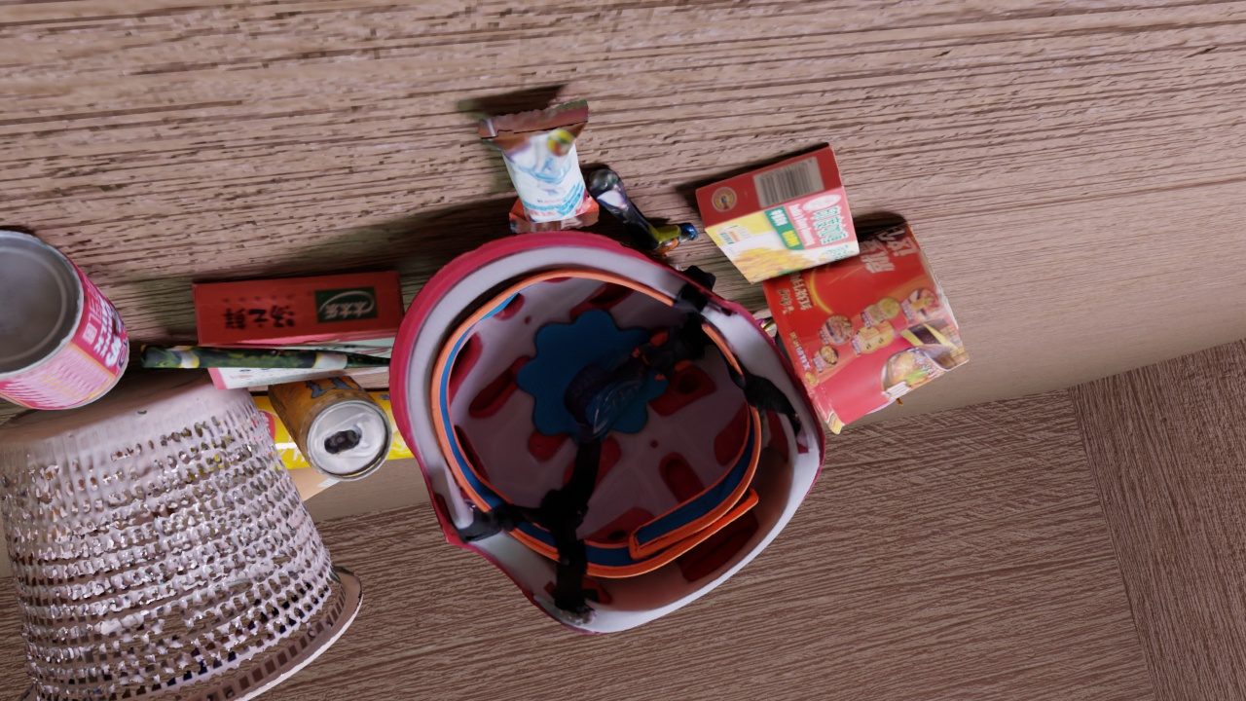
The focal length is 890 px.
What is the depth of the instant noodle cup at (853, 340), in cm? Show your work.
Edges: (810, 268), (882, 409)
Actual size across the line of sight: about 11.4 cm
Size in the image = sqrt((882 - 810)^2 + (409 - 268)^2) = 158 px
Distance from the camera = focal length * actual size / size in the image = 890 * 11.4 / 158 = 64.2 cm
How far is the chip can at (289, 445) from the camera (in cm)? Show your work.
Edges: (253, 396), (412, 455)
Actual size across the line of sight: about 15.5 cm
Size in the image = sqrt((412 - 253)^2 + (455 - 396)^2) = 170 px
Distance from the camera = focal length * actual size / size in the image = 890 * 15.5 / 170 = 81.1 cm
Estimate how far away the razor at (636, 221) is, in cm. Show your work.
Edges: (592, 170), (694, 239)
Actual size across the line of sight: about 6.9 cm
Size in the image = sqrt((694 - 592)^2 + (239 - 170)^2) = 123 px
Distance from the camera = focal length * actual size / size in the image = 890 * 6.9 / 123 = 49.9 cm
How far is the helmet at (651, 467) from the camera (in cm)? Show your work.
Edges: (418, 294), (764, 550)
Actual size across the line of sight: about 25.9 cm
Size in the image = sqrt((764 - 418)^2 + (550 - 294)^2) = 430 px
Distance from the camera = focal length * actual size / size in the image = 890 * 25.9 / 430 = 53.6 cm
